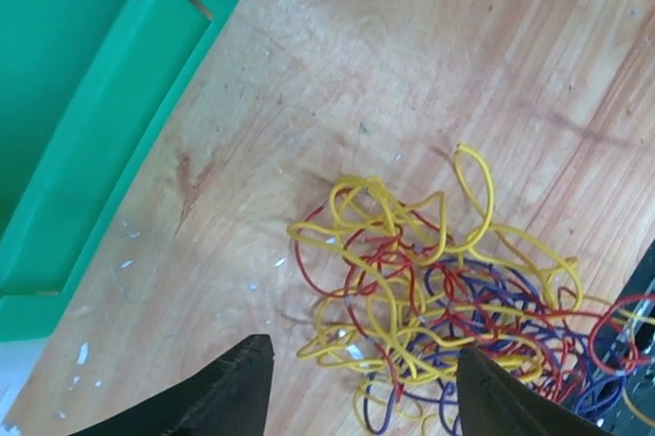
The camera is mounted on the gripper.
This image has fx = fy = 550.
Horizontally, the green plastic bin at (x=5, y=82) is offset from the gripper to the left.
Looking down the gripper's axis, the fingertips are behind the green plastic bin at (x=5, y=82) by 6.7 cm.
